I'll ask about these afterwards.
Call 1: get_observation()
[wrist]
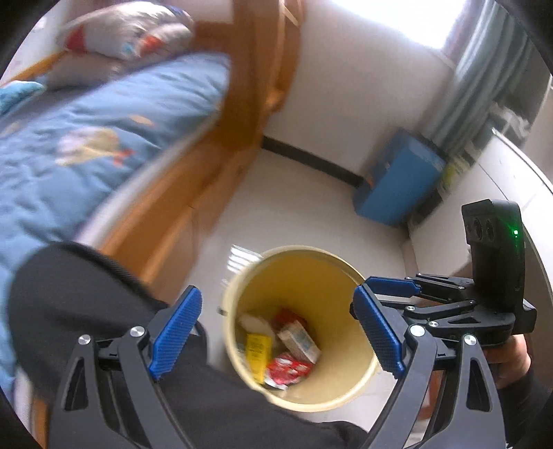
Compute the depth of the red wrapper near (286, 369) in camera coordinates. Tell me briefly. Maybe 429 mm.
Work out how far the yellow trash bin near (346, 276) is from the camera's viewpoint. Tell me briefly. Depth: 393 mm.
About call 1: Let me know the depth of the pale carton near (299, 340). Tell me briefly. Maybe 458 mm.
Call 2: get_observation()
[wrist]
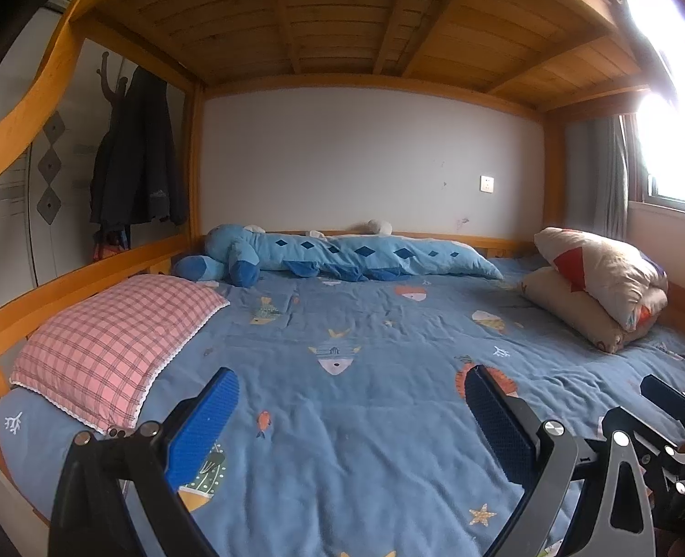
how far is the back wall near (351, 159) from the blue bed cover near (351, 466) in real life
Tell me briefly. About 1290 mm.
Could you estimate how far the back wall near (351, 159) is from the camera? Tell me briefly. Close to 1299 mm.
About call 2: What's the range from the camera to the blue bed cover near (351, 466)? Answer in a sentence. The camera is 326 mm from the blue bed cover near (351, 466).
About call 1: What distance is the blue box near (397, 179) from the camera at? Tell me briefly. About 806 mm from the camera.
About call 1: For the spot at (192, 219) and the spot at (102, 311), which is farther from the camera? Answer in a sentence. The spot at (192, 219) is the more distant one.
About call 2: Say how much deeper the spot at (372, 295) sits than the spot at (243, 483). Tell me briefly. Roughly 753 mm.
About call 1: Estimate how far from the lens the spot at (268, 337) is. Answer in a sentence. The spot at (268, 337) sits about 464 mm away.
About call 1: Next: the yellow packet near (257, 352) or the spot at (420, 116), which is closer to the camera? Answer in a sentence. That would be the yellow packet near (257, 352).
